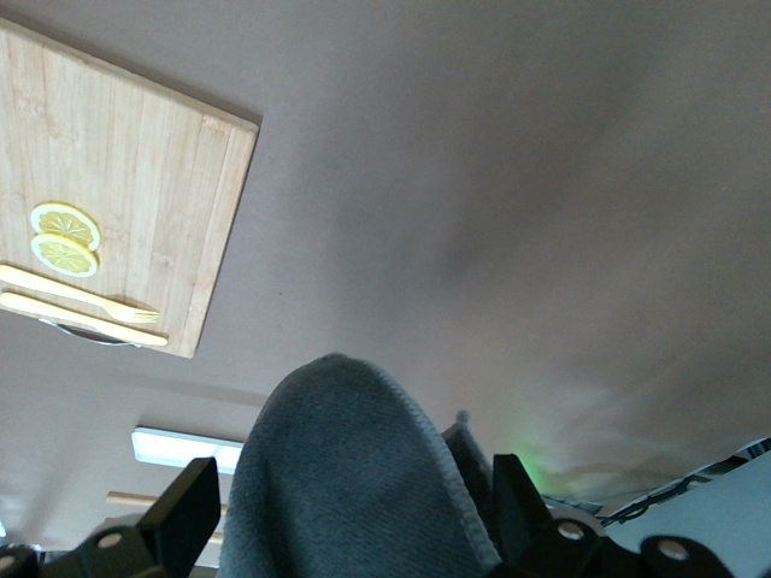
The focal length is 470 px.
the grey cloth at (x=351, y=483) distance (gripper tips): 2 centimeters
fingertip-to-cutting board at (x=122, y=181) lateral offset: left by 22 centimeters
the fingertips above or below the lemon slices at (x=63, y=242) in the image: below
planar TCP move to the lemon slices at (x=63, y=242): left by 30 centimeters / up by 7 centimeters
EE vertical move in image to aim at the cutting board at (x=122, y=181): up
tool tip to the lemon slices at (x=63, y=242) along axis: 30 centimeters
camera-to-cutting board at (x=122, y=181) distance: 40 centimeters
